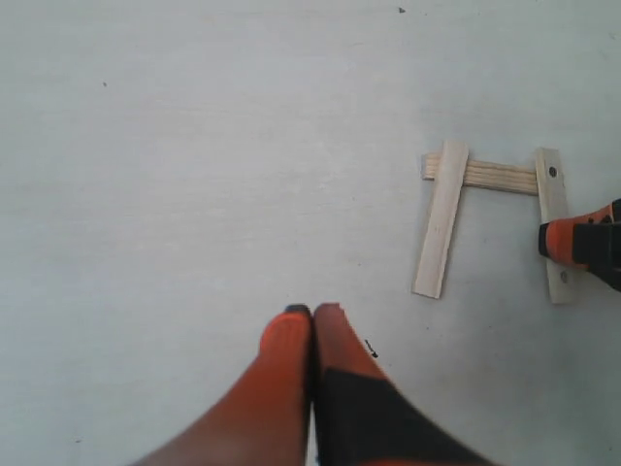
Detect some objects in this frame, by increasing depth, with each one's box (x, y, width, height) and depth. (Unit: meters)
1. wooden plank: [412, 141, 57, 158]; 0.362 m
2. wooden plank: [423, 153, 116, 43]; 0.376 m
3. wooden plank: [535, 148, 41, 156]; 0.383 m

